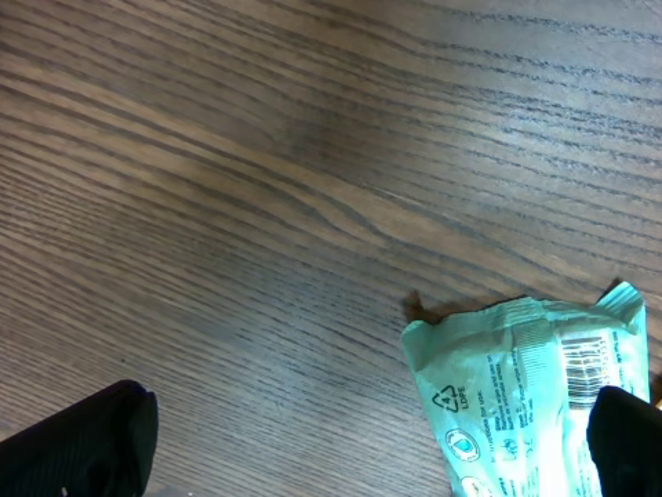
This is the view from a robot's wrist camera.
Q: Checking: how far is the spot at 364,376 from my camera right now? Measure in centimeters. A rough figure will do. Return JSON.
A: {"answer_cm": 18}
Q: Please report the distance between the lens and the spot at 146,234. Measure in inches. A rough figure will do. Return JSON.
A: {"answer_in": 7}
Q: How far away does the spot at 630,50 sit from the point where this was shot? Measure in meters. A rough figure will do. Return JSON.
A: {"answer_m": 0.13}
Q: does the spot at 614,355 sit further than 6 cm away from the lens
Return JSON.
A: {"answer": true}
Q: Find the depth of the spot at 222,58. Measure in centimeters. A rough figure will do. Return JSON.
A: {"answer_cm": 15}
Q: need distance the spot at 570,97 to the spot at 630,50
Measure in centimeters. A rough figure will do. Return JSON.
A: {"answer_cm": 2}
